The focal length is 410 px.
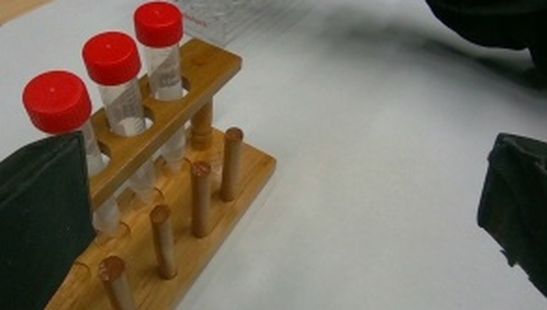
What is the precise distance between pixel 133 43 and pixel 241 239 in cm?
14.2

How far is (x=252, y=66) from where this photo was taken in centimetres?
36.7

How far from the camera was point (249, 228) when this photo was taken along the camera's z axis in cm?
25.8

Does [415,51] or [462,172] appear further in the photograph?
[415,51]

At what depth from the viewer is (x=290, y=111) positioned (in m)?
0.334

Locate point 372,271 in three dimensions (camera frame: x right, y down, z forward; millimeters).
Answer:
(58, 69, 250)

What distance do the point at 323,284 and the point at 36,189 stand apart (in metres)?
0.201

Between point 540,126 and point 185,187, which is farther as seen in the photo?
point 540,126

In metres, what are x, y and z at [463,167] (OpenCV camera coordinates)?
(0.142, 0.009, 0.315)

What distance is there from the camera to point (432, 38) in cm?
43.3

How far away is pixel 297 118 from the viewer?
1.082 feet

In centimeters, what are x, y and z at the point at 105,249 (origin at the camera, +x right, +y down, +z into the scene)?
(-9.3, 5.2, 22.0)

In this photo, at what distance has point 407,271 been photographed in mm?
253

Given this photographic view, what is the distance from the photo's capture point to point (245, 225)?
260 millimetres

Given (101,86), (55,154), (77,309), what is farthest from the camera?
(77,309)

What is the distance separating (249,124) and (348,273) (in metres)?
0.135

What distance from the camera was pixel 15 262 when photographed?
2.41 inches

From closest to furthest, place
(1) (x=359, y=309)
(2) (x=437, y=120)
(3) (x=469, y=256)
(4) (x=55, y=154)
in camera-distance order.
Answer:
(4) (x=55, y=154), (1) (x=359, y=309), (3) (x=469, y=256), (2) (x=437, y=120)

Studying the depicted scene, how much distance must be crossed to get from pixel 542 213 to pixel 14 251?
3.49 inches

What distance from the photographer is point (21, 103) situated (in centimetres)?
30.2

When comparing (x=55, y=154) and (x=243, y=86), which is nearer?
(x=55, y=154)

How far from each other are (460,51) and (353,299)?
300mm

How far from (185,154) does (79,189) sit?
194 millimetres
